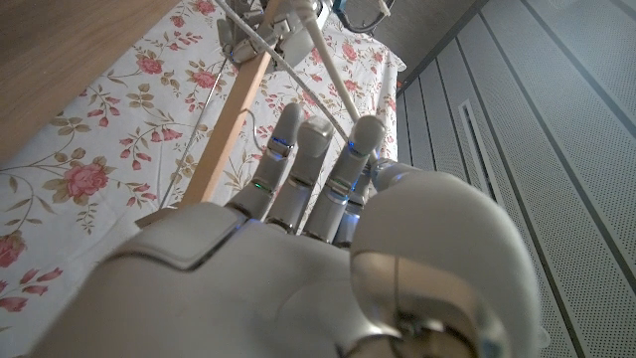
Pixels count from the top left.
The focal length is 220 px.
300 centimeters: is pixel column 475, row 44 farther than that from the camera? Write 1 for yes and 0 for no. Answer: 0
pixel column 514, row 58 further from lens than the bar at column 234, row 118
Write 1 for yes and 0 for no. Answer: 1
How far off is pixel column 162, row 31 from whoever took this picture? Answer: ~58.2 centimeters
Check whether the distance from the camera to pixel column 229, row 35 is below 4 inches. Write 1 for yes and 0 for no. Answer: 0
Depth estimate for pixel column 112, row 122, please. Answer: ~44.8 centimeters
